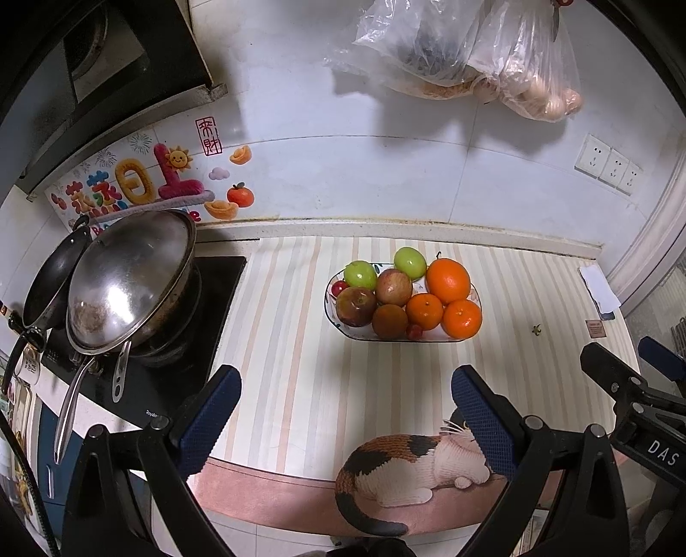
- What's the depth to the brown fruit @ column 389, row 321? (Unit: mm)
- Close to 377 mm.
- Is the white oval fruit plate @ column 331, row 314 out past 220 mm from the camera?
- yes
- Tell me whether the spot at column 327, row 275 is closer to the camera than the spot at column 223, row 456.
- no
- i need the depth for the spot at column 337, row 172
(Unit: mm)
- 450 mm, roughly.
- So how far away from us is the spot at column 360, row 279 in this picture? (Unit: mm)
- It's 432 mm away.
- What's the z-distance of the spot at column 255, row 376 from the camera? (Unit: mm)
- Roughly 387 mm.
